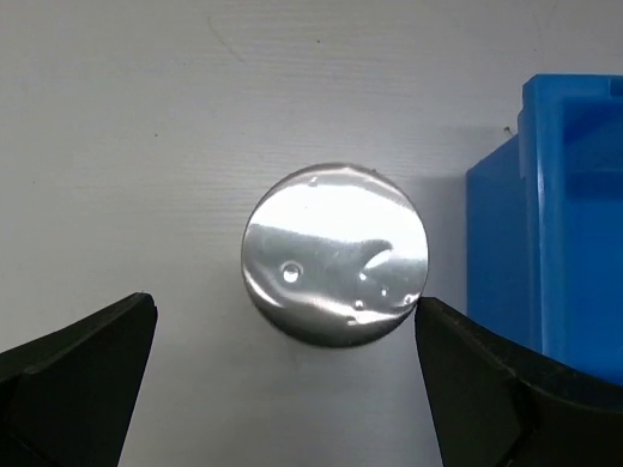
For alignment with the blue bin at [580, 204], what lateral step should the arm take?
(A) 180 mm left
(B) 180 mm right
Answer: (B) 180 mm right
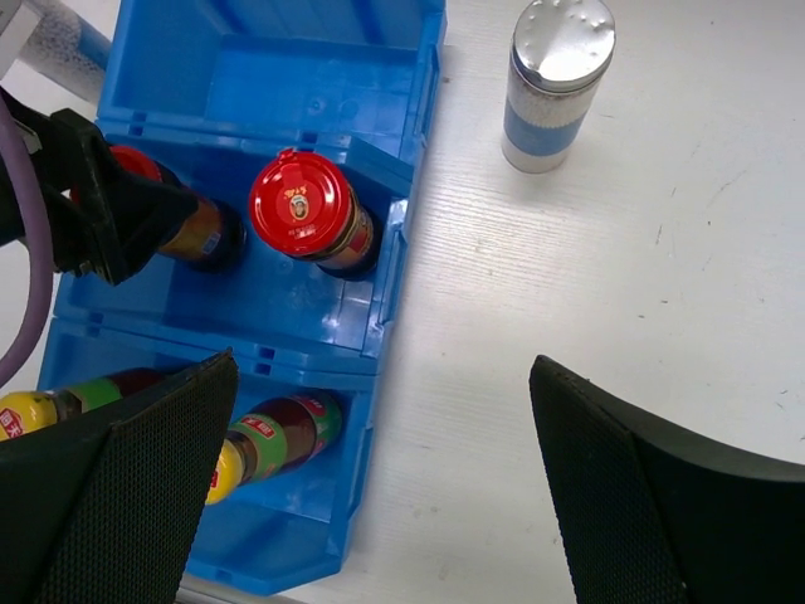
For alignment with the silver-topped bottle at [562, 43], what lateral step should the arm take?
(A) 97 mm right
(B) 97 mm left
Answer: (A) 97 mm right
